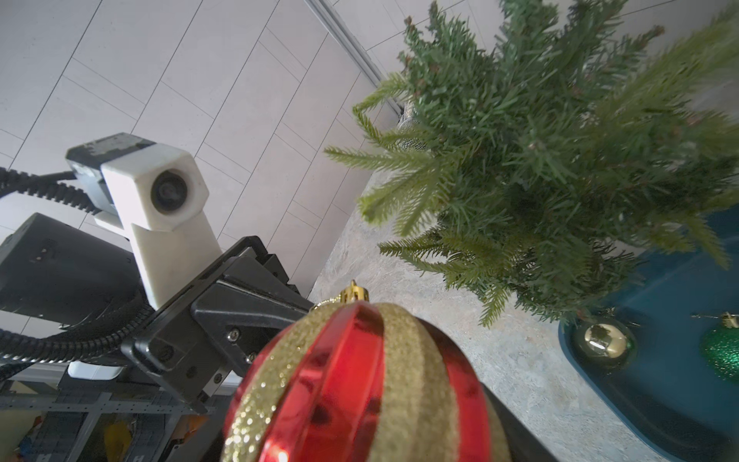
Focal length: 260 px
is the spot at pixel column 554, row 215 nearer to camera compared to the spot at pixel column 306, row 142 Answer: Yes.
The spot at pixel column 542, row 295 to the spot at pixel column 306, row 142, how far in cm? Answer: 69.9cm.
Tell me how far it is between the spot at pixel column 240, row 346 and the spot at pixel column 554, row 215. Measure in cm. Answer: 24.2cm.
What's the depth to the spot at pixel column 542, row 295 in cm? Answer: 21.2cm.
So how far away from us is the spot at pixel column 298, row 118 in this picture in cm? Answer: 72.6cm.
depth from camera for the spot at pixel column 240, row 346
Measure in cm. Answer: 16.5cm.
